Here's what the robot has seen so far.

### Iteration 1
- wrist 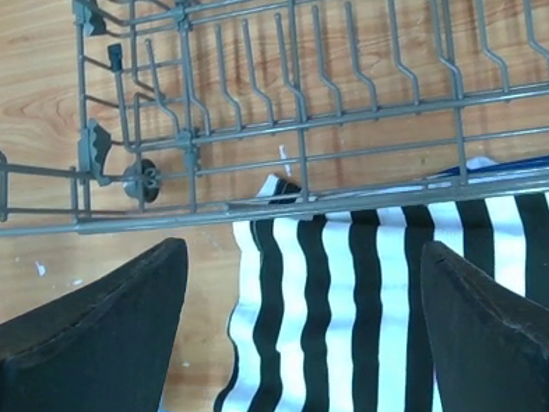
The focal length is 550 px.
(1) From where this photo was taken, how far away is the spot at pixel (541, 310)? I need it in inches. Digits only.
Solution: 3.6
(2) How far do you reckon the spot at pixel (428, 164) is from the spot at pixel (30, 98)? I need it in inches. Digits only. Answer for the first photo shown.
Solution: 14.7
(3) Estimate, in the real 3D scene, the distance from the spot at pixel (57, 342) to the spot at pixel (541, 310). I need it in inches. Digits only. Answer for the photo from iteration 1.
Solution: 3.1

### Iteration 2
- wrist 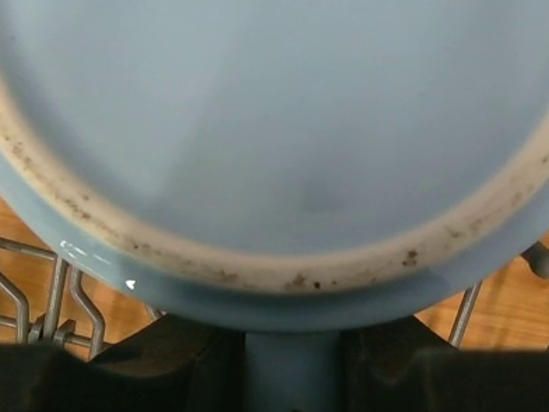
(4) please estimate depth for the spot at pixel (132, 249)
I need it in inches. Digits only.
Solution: 2.8

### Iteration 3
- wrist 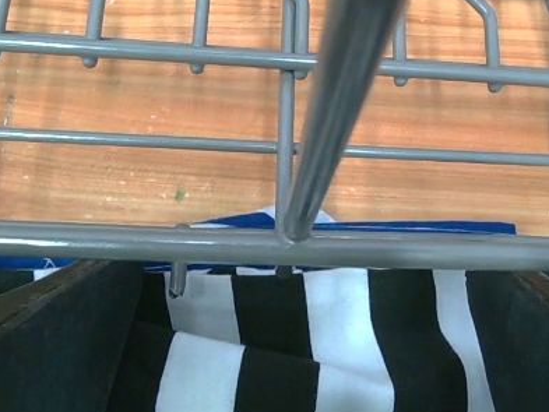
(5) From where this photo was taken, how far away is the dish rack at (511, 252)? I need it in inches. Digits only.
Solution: 3.8
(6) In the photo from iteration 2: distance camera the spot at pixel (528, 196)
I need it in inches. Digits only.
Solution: 2.6
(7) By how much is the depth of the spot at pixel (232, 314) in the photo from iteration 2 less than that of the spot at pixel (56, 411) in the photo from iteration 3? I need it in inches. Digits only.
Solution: 1.5
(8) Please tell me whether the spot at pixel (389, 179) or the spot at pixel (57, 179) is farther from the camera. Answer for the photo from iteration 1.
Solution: spot at pixel (57, 179)
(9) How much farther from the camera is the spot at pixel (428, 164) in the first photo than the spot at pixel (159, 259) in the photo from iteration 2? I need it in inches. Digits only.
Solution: 12.5
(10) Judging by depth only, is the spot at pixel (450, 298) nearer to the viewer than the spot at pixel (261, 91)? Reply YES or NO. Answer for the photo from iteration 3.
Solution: YES.
